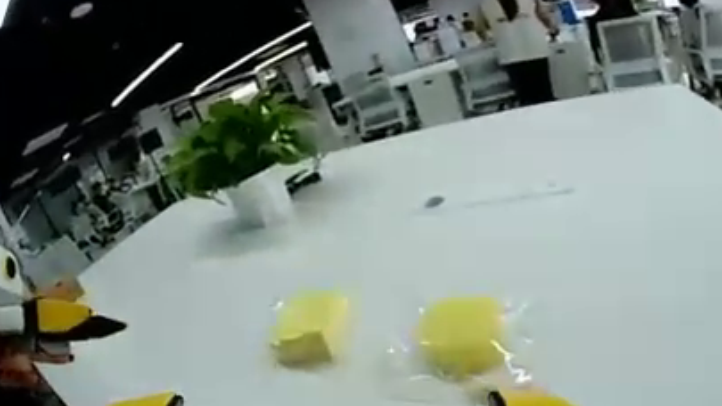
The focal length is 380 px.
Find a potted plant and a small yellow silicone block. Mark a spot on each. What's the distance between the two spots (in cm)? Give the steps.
Potted plant: pixel (223, 159), depth ≈ 84.5 cm
Small yellow silicone block: pixel (462, 328), depth ≈ 31.2 cm
Gap across the image ≈ 45.5 cm
Depth gap = 84.5 - 31.2 = 53.3 cm
Distance = sqrt(gap across the image^2 + depth gap^2) = sqrt(45.5^2 + 53.3^2) = 70.1 cm
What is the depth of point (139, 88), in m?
5.343
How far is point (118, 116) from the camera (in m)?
5.393
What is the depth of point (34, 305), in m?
0.231
